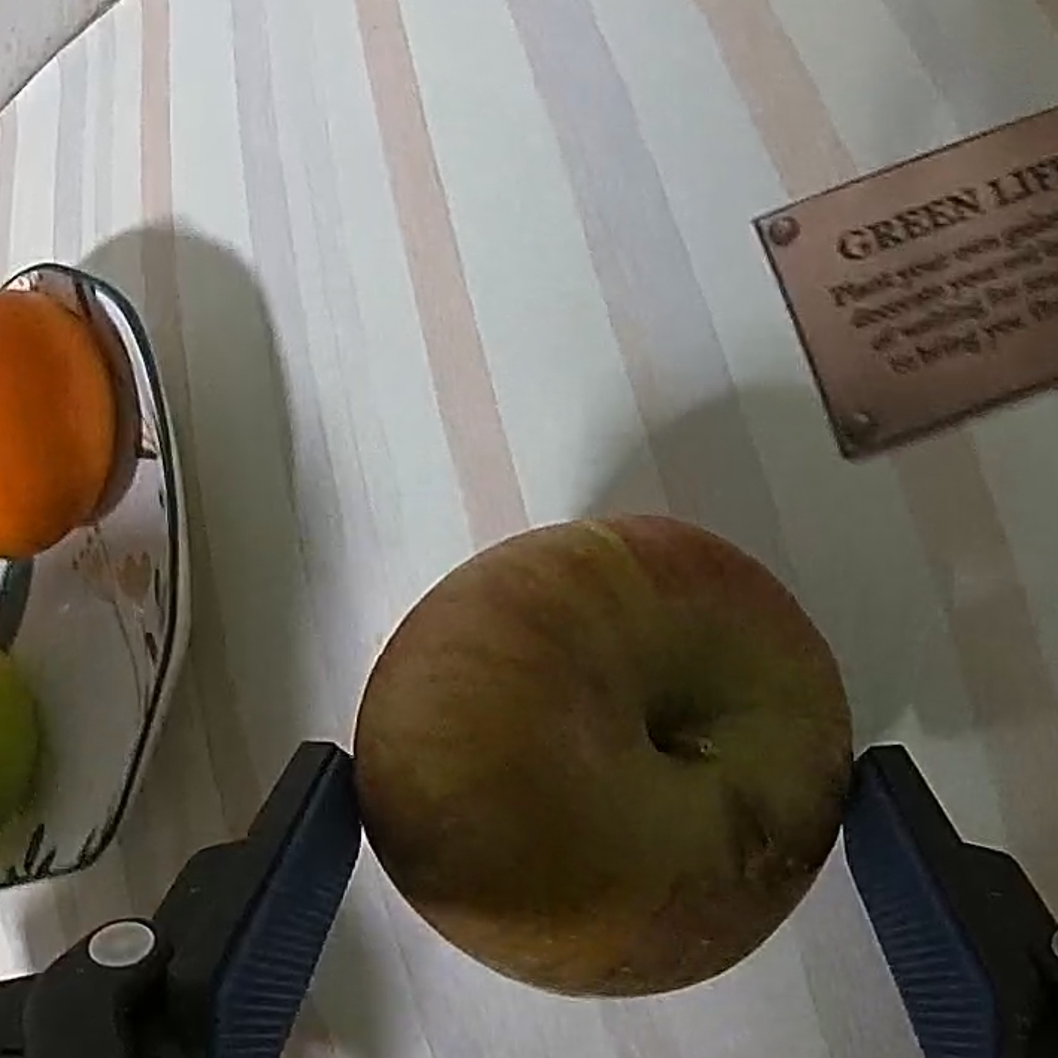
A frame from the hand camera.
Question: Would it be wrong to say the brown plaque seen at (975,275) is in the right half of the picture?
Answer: No.

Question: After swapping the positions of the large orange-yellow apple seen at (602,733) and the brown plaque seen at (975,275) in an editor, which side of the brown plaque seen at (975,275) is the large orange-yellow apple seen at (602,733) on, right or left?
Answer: Right.

